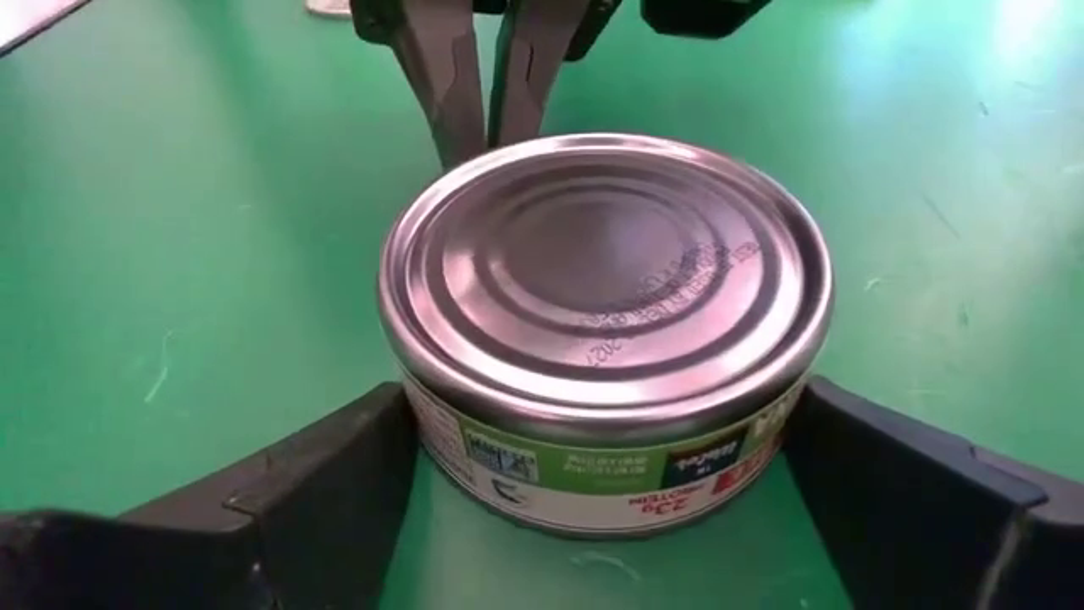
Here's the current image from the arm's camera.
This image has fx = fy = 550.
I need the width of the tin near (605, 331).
6.5 cm
